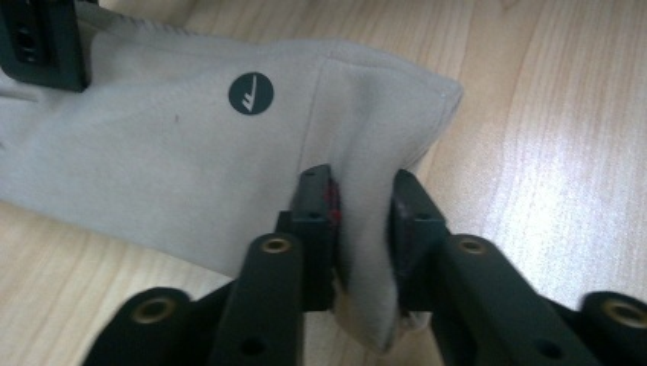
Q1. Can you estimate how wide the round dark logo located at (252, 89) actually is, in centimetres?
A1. 1.6

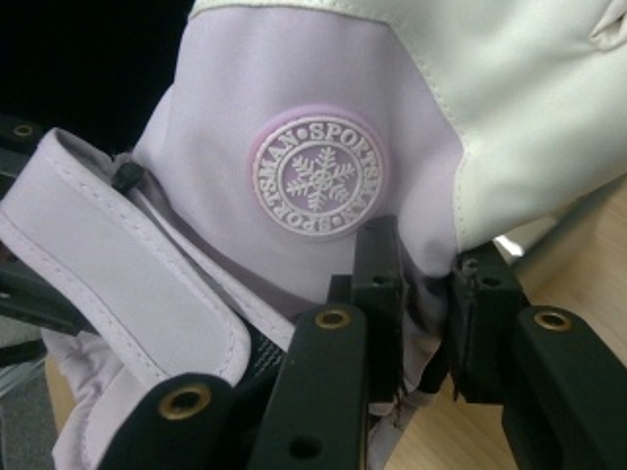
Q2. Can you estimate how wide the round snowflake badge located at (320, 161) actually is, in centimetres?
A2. 2.9

